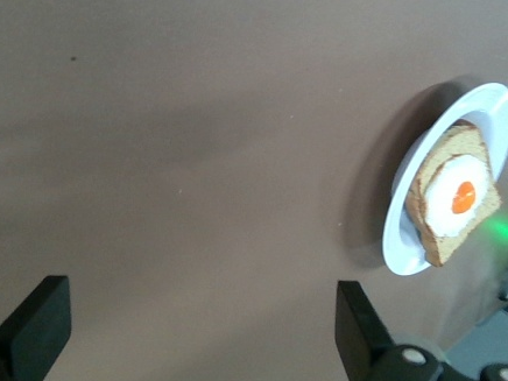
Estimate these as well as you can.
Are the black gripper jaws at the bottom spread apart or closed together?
The jaws are spread apart.
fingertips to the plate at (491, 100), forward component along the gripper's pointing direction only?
285 millimetres.
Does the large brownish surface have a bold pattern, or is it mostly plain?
It is mostly plain, with a few tiny specks.
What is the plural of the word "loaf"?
The plural of "loaf" is "loaves".
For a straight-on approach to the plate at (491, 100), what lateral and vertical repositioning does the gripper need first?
Right by 264 millimetres, then up by 71 millimetres.
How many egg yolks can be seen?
One yolk.
